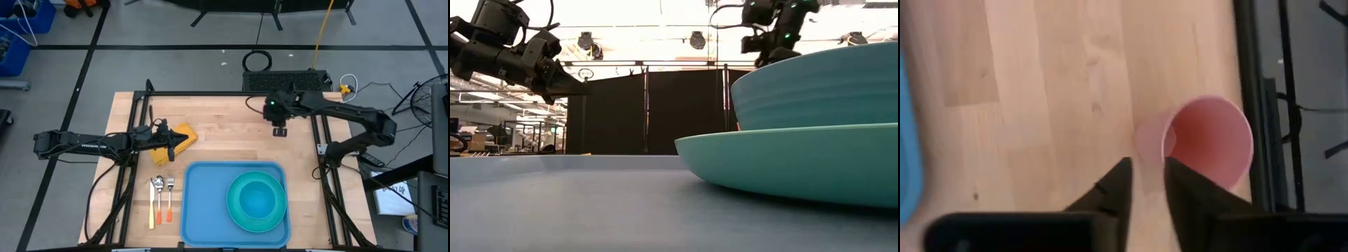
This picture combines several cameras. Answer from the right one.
1. Give me the range from the camera to point [958, 105].
21.2 centimetres.
2. Estimate how far from the lens point [1111, 139] is.
24.9 centimetres.
3. How far is point [1100, 33] to point [902, 111]?
18.8 centimetres.
4. what is distance of point [902, 111] to the camera
18.4 centimetres.
